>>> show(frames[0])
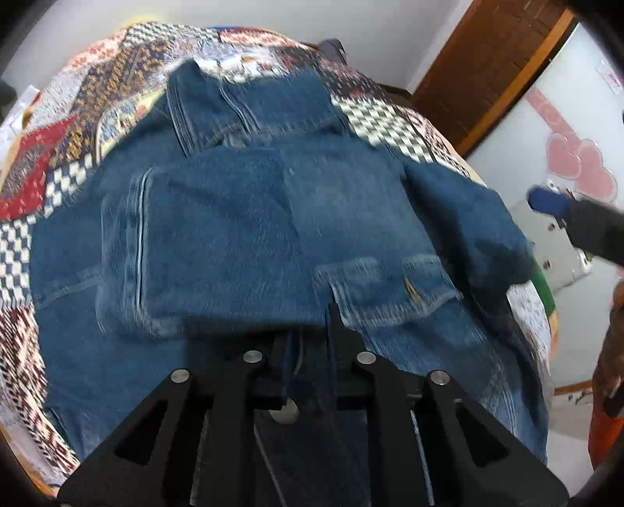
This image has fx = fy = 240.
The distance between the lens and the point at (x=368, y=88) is 0.370 m.
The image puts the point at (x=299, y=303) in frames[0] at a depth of 0.104 m.
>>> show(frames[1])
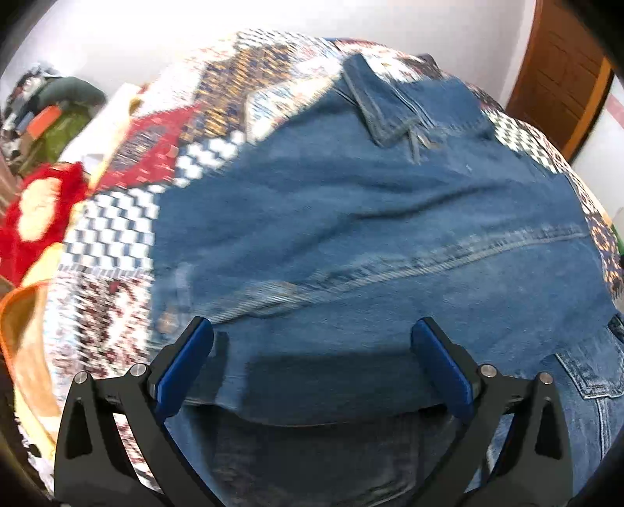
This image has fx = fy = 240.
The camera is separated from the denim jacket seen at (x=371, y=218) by 0.146 m.
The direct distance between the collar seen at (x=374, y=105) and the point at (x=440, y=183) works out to 0.090 m.
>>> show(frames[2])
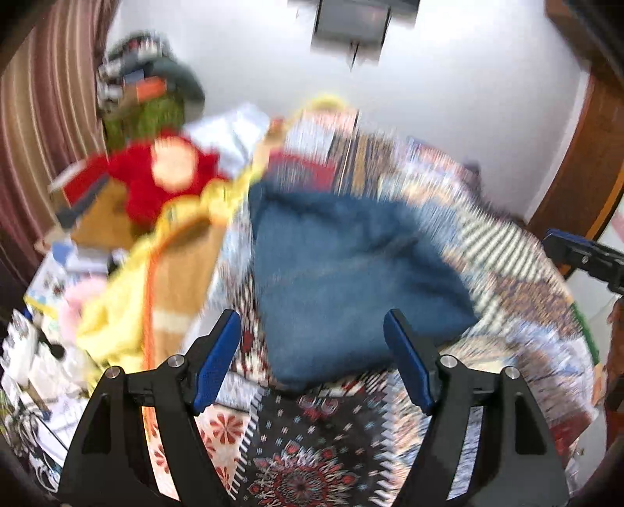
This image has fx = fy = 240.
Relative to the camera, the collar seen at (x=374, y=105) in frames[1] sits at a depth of 0.179 m.
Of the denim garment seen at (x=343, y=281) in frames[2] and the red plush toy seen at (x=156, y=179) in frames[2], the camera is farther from the red plush toy.
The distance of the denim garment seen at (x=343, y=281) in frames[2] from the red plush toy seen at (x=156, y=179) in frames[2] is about 0.432 m.
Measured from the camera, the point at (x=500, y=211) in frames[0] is 0.270 m away.
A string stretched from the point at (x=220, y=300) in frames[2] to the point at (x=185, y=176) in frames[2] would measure 0.329 m.
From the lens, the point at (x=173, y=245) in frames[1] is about 0.182 m away.
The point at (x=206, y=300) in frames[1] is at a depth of 0.133 m.
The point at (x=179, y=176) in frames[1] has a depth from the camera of 0.236 m.
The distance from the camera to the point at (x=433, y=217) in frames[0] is 0.236 m.
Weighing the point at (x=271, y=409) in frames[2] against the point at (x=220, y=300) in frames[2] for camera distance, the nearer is the point at (x=271, y=409) in frames[2].
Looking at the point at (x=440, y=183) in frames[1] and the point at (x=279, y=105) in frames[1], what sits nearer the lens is the point at (x=440, y=183) in frames[1].
